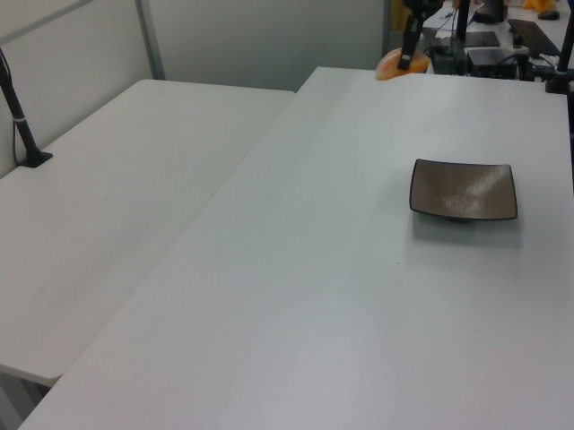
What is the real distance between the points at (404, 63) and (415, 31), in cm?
8.7
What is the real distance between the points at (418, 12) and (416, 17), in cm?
0.9
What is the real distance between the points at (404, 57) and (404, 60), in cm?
0.6
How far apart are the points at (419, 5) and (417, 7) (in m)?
0.005
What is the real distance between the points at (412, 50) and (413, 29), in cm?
5.0
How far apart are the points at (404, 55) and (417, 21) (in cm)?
7.7
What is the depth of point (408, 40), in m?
1.121
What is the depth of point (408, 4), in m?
1.109
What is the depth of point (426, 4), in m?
1.095
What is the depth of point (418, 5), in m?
1.098
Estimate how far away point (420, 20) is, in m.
1.110
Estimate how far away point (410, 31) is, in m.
1.104
